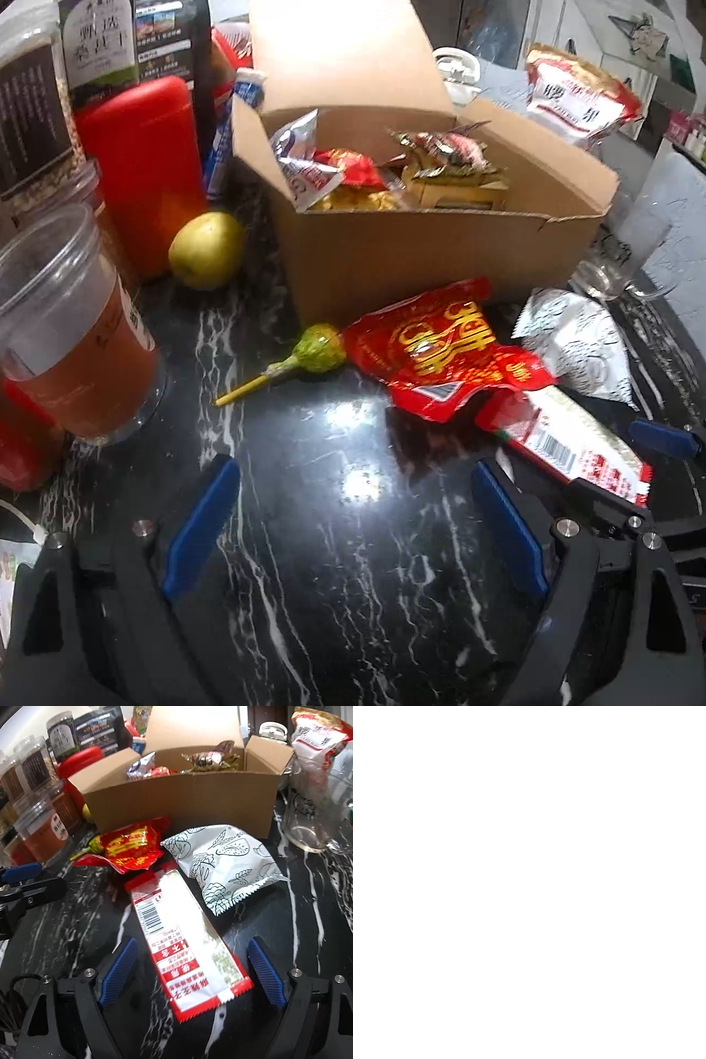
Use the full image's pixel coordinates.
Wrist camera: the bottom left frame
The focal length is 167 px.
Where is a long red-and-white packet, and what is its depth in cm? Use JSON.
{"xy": [180, 931], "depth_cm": 12.6}
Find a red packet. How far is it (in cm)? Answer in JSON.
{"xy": [131, 844], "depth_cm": 16.0}
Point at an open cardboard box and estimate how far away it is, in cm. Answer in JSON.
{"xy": [182, 798], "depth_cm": 15.5}
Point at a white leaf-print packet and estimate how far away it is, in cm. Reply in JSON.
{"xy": [229, 861], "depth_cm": 11.5}
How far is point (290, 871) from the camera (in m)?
0.161
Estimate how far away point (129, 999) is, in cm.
10.5
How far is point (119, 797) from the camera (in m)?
0.155
